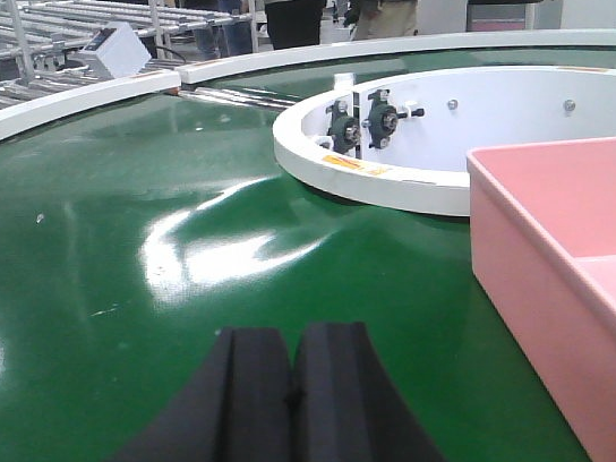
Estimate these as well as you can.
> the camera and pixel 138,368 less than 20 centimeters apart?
No
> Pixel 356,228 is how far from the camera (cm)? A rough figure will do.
It's roughly 56 centimeters from the lens.
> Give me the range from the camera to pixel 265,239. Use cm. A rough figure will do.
55 centimeters from the camera.
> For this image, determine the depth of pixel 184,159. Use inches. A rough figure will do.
Around 32 inches.
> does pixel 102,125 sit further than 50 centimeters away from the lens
Yes
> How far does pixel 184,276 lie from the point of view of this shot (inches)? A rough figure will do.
Estimated at 19 inches.
